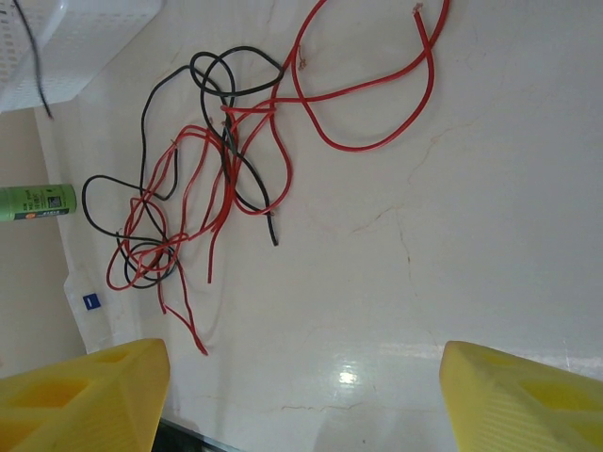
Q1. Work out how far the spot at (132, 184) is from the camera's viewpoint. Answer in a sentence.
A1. Relative to the camera, the spot at (132, 184) sits at a depth of 46.3 centimeters.

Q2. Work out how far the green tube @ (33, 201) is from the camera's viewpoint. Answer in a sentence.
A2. Relative to the camera, the green tube @ (33, 201) sits at a depth of 55.1 centimeters.

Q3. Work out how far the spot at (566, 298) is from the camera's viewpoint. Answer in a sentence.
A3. Relative to the camera, the spot at (566, 298) sits at a depth of 18.5 centimeters.

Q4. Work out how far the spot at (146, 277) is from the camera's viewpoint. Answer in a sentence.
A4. Relative to the camera, the spot at (146, 277) sits at a depth of 43.8 centimeters.

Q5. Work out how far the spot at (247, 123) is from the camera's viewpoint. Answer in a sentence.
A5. Relative to the camera, the spot at (247, 123) sits at a depth of 31.3 centimeters.

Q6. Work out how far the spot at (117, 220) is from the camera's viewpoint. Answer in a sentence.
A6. Relative to the camera, the spot at (117, 220) sits at a depth of 50.8 centimeters.

